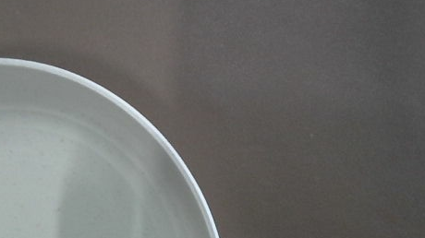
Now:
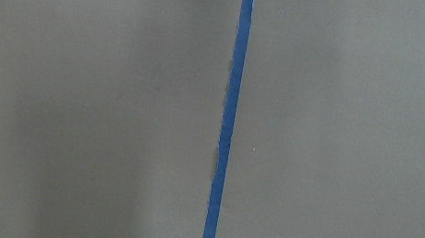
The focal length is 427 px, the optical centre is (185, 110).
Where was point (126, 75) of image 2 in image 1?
[347, 216]
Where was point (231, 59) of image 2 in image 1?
out of view
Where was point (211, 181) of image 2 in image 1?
out of view
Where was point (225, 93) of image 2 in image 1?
out of view
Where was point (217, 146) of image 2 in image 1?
out of view
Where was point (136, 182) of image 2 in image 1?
out of view
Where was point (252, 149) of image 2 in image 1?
out of view
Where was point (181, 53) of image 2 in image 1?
out of view
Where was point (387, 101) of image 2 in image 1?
out of view
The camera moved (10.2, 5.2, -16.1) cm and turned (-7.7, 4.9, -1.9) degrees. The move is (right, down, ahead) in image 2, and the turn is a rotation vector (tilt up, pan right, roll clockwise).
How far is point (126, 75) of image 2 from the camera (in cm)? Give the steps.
In image 1: (347, 216)
Lens distortion: small
Corrected for the turn = (347, 216) rotated by (7.7, -4.9, 1.9) degrees = (301, 159)
Shift in x = 301 - 126 = 175 px
Pixels from centre = 301 - 185 = 116 px
Depth = (focal length · move right - pixels from centre · move ahead) / shift = (427 · 10.2 - 116 · (-16.1)) / 175 = (4355.4 - (-1867.6)) / 175 = 6223 / 175 = 35.6 cm
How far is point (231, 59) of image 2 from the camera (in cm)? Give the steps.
In image 1: out of view, so can't triangulate
Depth by eye ≈ 35.5 cm
